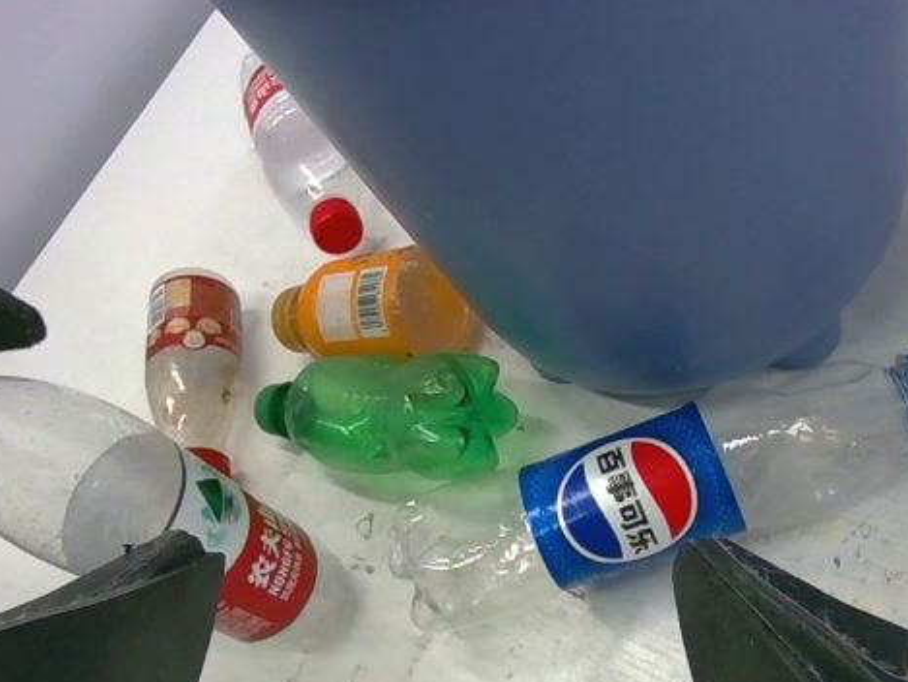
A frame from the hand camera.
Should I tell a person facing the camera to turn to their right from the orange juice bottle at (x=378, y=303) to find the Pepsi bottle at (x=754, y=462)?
no
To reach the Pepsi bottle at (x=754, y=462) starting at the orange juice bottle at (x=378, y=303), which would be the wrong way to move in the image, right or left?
left
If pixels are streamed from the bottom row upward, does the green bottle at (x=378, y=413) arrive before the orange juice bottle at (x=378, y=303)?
yes
